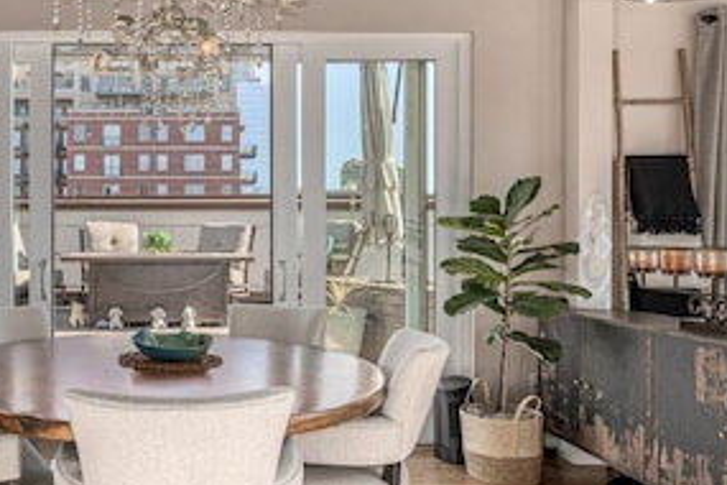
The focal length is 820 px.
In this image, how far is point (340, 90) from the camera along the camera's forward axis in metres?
4.84

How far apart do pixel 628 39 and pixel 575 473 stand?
238 cm

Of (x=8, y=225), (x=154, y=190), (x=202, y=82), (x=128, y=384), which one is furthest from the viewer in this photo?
(x=154, y=190)

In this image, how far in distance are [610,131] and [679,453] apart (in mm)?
1939

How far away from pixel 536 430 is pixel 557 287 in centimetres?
70

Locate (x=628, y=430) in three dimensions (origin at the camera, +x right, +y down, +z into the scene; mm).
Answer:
(1082, 796, 3829)

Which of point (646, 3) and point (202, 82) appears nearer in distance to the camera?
point (202, 82)

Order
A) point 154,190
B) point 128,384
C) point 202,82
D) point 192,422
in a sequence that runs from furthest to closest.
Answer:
point 154,190
point 202,82
point 128,384
point 192,422

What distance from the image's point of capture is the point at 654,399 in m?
3.67

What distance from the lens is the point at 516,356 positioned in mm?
4909

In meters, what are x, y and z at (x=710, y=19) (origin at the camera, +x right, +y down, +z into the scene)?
(1.84, -1.23, 5.00)

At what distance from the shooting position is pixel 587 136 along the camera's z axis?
4.77 m

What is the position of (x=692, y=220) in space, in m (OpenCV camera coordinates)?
(1.71, -0.12, 4.90)

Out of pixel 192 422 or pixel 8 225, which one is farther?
pixel 8 225

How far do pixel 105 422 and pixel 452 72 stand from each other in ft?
12.1

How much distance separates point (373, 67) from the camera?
4876 mm

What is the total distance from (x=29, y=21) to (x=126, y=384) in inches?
109

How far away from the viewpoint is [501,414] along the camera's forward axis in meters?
4.28

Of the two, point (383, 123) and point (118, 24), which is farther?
point (383, 123)

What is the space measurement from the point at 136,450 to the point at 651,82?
13.5 ft

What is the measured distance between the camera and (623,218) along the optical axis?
480cm

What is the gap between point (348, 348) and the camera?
4959 mm

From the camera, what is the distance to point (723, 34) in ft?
16.1
